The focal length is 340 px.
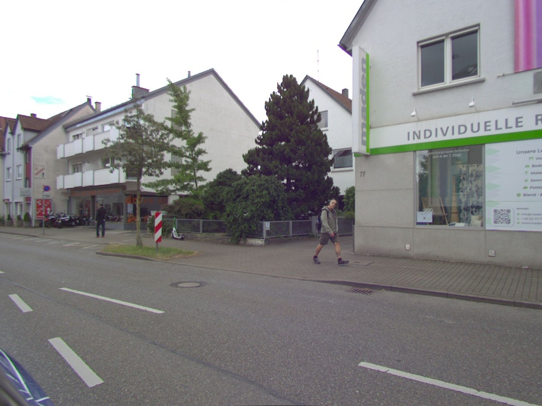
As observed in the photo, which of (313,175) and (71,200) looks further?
(71,200)

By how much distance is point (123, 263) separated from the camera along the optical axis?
1058 centimetres

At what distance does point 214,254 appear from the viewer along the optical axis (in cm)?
1153

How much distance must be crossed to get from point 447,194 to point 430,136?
1.98 meters

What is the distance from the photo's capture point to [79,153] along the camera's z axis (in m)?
28.7

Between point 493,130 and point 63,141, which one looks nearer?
point 493,130

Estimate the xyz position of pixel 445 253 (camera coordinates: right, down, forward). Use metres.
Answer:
(4.73, 1.32, 9.01)

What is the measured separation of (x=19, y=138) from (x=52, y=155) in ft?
17.0

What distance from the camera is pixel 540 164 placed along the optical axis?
773 cm

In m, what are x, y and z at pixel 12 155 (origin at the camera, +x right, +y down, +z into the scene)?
(-26.57, -4.75, 35.72)

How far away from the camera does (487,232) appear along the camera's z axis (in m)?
8.37

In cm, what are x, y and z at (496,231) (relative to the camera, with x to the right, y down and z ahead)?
(567, 70, 828)

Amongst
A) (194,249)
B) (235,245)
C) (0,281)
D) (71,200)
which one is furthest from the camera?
(71,200)

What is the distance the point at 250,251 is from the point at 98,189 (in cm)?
2192

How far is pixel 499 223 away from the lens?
8273 mm

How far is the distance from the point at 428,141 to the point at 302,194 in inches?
268

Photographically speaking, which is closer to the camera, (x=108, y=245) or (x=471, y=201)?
(x=471, y=201)

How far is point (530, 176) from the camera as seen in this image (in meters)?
7.86

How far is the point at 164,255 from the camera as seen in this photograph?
1122 cm

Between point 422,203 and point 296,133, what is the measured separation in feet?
22.7

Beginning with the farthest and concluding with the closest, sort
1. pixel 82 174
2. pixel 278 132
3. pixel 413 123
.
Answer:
pixel 82 174
pixel 278 132
pixel 413 123

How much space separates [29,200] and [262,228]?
91.8 ft

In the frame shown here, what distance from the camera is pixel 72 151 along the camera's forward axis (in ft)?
97.5
